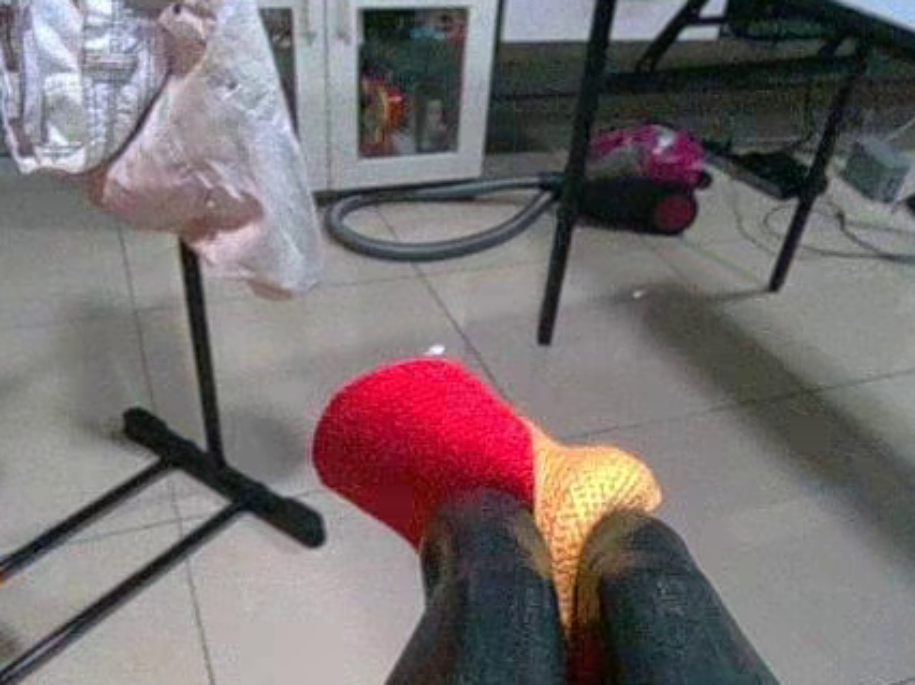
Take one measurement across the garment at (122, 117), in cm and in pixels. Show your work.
Actual size ~ 25.6 cm
Edge pixels: (9, 141), (279, 86)
Apparent size = sqrt((279 - 9)**2 + (141 - 86)**2) = 276 px
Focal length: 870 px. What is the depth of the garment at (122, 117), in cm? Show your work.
Depth = focal length * actual size / apparent size = 870 * 25.6 / 276 = 80.7 cm
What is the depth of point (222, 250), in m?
0.81
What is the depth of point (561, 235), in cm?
130.7
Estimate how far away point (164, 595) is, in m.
1.01
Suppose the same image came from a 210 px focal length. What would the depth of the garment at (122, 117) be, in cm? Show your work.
Depth = focal length * actual size / apparent size = 210 * 25.6 / 276 = 19.5 cm
